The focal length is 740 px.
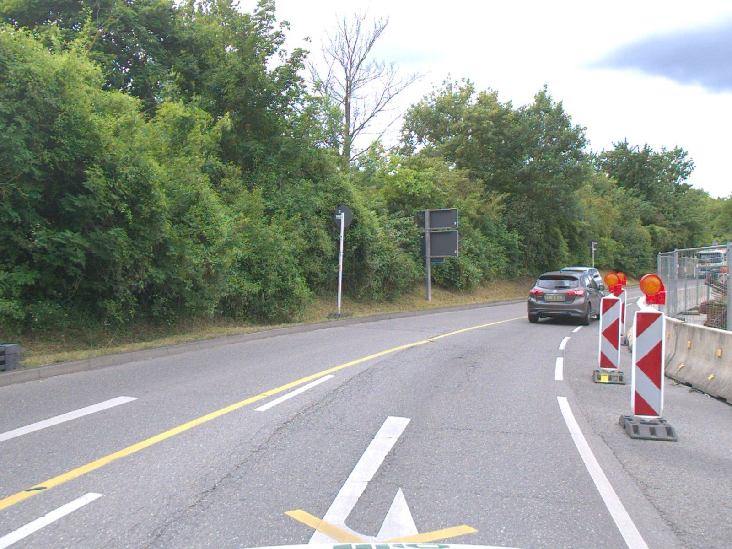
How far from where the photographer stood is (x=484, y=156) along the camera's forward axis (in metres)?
41.6

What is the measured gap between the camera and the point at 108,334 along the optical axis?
1359cm

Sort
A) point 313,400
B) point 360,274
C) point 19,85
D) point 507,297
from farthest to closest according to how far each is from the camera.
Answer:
point 507,297 → point 360,274 → point 19,85 → point 313,400

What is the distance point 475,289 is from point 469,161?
935 cm

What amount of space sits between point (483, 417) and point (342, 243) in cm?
1350

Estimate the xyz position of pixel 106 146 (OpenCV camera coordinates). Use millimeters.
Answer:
(-4132, -1946, 11678)

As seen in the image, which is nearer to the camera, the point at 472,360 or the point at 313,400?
the point at 313,400

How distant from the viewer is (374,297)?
87.3 ft

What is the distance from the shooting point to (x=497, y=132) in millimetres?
45533

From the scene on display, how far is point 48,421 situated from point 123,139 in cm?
855

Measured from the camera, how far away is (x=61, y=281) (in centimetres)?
1264

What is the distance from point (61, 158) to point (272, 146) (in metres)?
10.3

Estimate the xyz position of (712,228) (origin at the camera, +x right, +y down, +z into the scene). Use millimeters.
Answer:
(33736, -4264, 72597)

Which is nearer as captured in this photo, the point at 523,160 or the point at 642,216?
the point at 523,160

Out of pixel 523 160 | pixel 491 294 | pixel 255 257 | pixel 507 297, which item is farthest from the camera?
pixel 523 160

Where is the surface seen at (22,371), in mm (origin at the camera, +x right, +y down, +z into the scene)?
(-4309, 1158, 9182)

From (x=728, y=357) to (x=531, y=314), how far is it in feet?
39.5

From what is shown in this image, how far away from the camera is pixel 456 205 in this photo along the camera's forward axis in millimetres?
34442

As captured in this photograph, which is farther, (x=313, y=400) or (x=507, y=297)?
(x=507, y=297)

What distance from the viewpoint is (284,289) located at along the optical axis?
19.0 meters

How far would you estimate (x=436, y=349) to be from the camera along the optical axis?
1447cm

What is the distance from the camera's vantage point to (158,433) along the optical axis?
6.75 metres

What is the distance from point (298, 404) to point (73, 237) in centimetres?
528
